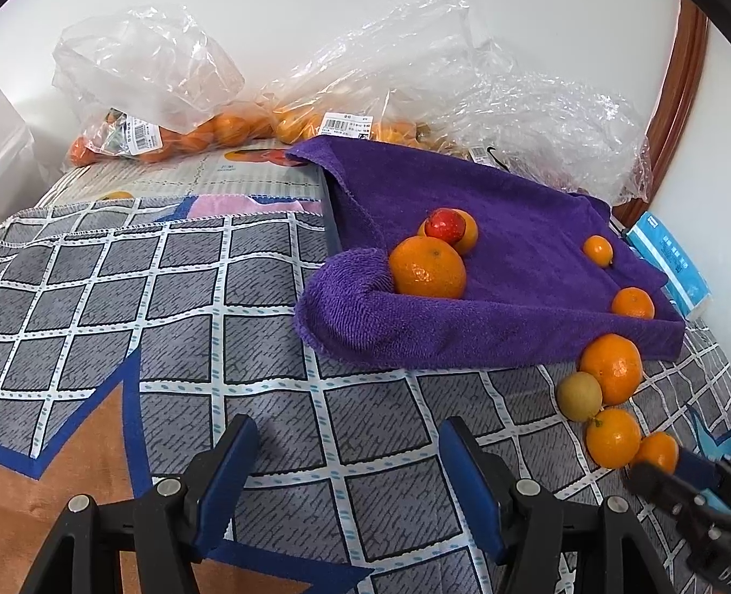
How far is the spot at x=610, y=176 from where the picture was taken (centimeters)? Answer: The spot at x=610, y=176 sits about 42.2 cm away.
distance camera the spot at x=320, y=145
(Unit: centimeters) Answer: About 23.5 cm from the camera.
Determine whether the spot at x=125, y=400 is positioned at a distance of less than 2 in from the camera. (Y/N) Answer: N
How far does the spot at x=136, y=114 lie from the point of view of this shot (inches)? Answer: Roughly 7.7 in from the viewpoint.
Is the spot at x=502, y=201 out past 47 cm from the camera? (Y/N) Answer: N
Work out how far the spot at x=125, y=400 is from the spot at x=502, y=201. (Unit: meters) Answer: roughly 0.351 m
